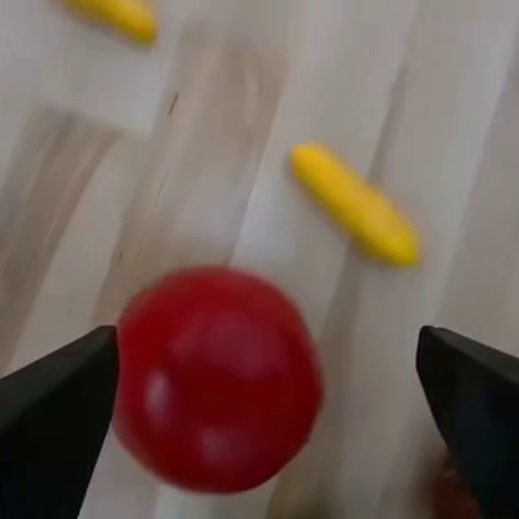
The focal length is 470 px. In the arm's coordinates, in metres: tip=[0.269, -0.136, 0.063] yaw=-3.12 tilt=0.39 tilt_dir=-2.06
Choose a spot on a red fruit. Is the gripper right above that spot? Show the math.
Red fruit: at (219, 374)
Going straight down, the gripper lands at: (251, 331)
Offset right in the picture ~ -0.009 m
Offset up in the picture ~ -0.011 m
Picture right, in the arm's axes = (cos(yaw), sin(yaw)) = (cos(-3.12), sin(-3.12)) = (-1.000, -0.022)
Picture up, in the arm's axes = (-sin(yaw), cos(yaw)) = (0.022, -1.000)
Move = offset right * picture right + offset up * picture up = -0.009 * (-1.000, -0.022) + (-0.011) * (0.022, -1.000) = (0.009, 0.011) m
Target = tip + move = (0.269, -0.136) + (0.009, 0.011) = (0.278, -0.125) m
Length of the move = sqrt(0.009**2 + 0.011**2) = 0.014 m
Lined up (within 0.02 m)? 0.014 < 0.02, so yes
